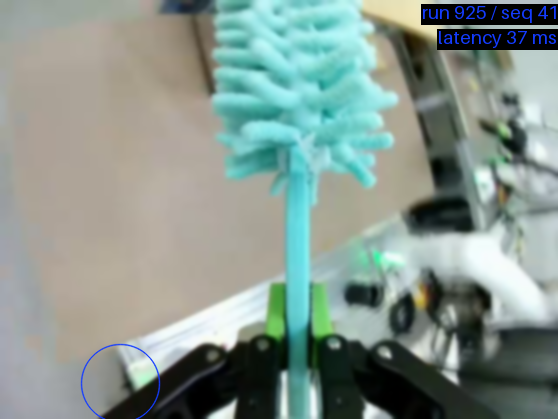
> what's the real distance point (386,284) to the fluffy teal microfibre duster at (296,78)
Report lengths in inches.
My estimate is 41.9 in.
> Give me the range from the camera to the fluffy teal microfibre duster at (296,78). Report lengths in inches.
The fluffy teal microfibre duster at (296,78) sits about 4.5 in away.
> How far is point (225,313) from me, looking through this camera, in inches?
Roughly 28.9 in from the viewpoint.
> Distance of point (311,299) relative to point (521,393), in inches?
Roughly 136.4 in.
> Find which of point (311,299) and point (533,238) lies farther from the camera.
Point (533,238) is more distant.
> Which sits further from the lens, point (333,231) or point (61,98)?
Point (333,231).
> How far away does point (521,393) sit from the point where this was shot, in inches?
The depth is 80.7 in.
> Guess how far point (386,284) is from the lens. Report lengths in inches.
It's about 41.9 in away.
